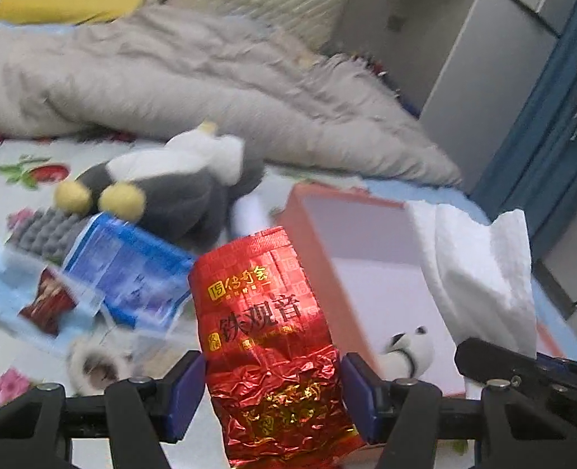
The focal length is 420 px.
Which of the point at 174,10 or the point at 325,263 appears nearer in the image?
the point at 325,263

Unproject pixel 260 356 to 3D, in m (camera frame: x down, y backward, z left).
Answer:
(0.046, -0.153, 0.010)

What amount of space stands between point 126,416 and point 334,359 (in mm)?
91

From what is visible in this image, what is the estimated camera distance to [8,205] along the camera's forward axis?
49.9 centimetres

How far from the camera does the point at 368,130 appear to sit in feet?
3.25

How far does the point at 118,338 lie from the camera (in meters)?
0.41

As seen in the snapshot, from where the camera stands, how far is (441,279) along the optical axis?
196mm

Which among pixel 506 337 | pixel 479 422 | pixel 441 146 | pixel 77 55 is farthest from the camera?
pixel 441 146

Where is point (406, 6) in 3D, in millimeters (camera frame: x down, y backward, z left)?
(-1285, -2040, -668)

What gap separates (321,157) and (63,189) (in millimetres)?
536

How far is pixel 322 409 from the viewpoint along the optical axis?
14.2cm

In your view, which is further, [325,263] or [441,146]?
[441,146]

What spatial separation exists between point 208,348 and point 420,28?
231.2 centimetres

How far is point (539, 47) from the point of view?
1911 millimetres

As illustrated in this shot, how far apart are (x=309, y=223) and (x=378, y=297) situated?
0.19 m

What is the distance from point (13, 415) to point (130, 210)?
0.38 metres

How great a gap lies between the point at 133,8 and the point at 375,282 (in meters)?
1.53

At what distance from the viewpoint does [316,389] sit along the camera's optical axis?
145 millimetres

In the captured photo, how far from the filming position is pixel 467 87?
6.478 ft

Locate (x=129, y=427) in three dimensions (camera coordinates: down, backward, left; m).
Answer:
(0.039, -0.075, 0.033)

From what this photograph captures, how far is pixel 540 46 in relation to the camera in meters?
1.91

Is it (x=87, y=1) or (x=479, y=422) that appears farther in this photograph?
(x=87, y=1)

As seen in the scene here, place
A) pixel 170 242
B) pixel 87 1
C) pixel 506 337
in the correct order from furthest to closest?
pixel 87 1
pixel 170 242
pixel 506 337
